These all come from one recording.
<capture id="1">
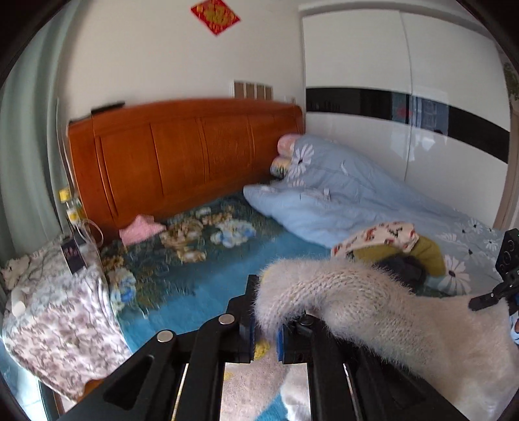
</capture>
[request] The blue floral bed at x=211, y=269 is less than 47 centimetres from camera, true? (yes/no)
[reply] no
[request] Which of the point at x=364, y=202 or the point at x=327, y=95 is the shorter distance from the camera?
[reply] the point at x=364, y=202
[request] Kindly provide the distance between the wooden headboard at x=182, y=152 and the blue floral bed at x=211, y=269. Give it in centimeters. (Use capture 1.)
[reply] roughly 63.2 centimetres
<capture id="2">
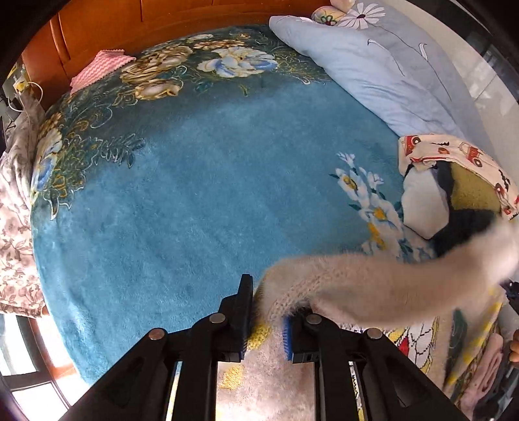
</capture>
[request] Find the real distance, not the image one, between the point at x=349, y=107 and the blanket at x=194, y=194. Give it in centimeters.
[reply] roughly 36.0 centimetres
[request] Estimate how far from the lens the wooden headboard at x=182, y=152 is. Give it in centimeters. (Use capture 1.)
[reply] roughly 90.3 centimetres
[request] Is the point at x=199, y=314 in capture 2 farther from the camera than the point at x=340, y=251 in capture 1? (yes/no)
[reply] no
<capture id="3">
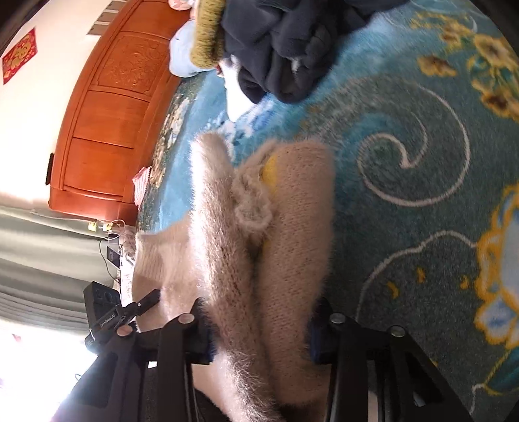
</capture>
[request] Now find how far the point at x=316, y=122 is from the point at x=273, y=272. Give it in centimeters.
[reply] roughly 13.3 centimetres
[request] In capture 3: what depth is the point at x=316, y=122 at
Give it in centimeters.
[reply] roughly 16.2 centimetres
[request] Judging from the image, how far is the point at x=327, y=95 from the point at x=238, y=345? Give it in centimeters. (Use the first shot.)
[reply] roughly 207.0 centimetres
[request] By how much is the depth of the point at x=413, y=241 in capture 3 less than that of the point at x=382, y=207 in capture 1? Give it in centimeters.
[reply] 83.8 centimetres
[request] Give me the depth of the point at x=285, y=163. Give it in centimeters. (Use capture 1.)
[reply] roughly 133.2 centimetres
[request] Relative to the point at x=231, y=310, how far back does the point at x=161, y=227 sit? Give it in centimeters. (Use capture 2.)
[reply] roughly 11.8 centimetres
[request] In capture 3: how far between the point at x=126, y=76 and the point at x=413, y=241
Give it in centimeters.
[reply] roughly 121.4 centimetres
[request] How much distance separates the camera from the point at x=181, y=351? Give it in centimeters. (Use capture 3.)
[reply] roughly 5.7 centimetres
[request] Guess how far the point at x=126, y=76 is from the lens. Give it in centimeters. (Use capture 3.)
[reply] roughly 72.0 centimetres
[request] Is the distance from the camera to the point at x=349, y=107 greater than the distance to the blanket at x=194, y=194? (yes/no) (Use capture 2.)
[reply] yes
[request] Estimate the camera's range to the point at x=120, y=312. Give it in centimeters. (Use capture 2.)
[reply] roughly 16.4 centimetres
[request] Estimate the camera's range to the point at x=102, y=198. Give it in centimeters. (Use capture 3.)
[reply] roughly 86.8 centimetres
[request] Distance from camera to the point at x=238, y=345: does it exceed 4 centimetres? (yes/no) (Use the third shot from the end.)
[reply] yes
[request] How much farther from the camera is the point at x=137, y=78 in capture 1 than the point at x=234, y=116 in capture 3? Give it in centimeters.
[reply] 39.2 centimetres
